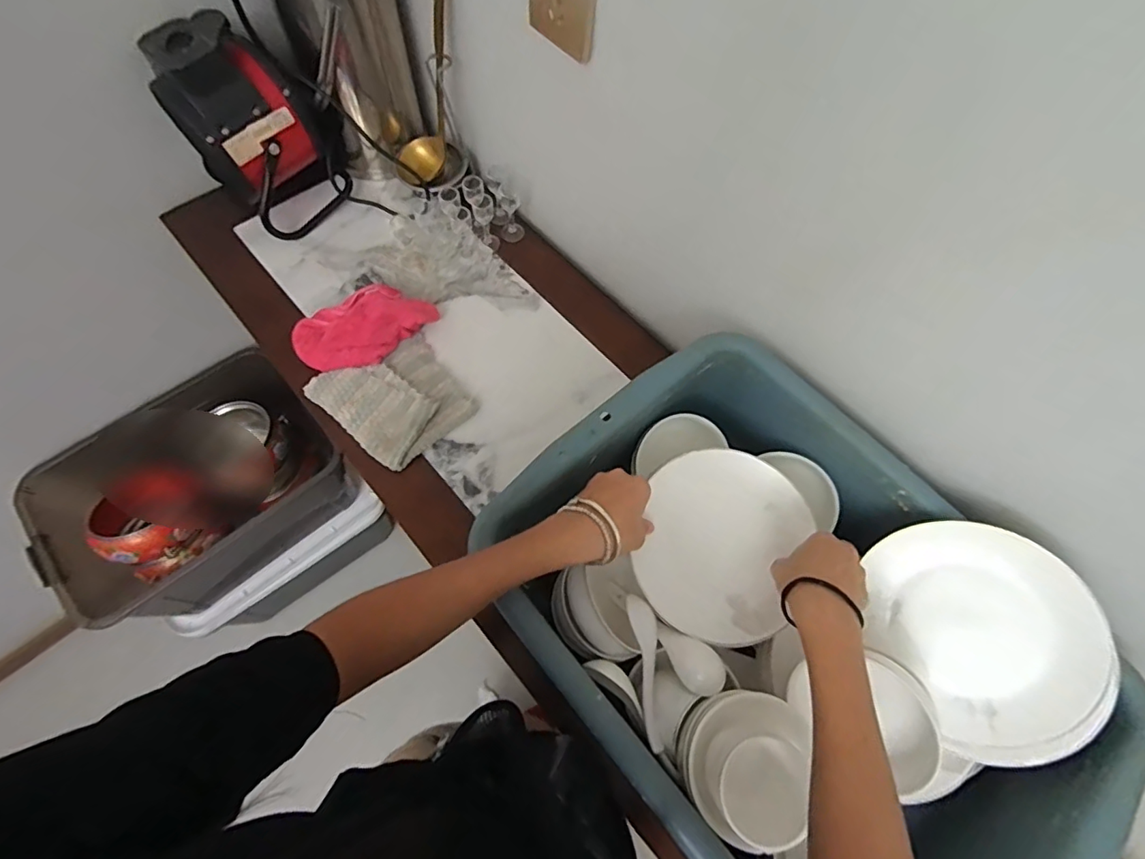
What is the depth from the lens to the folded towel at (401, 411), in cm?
67.2
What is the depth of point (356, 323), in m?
0.67
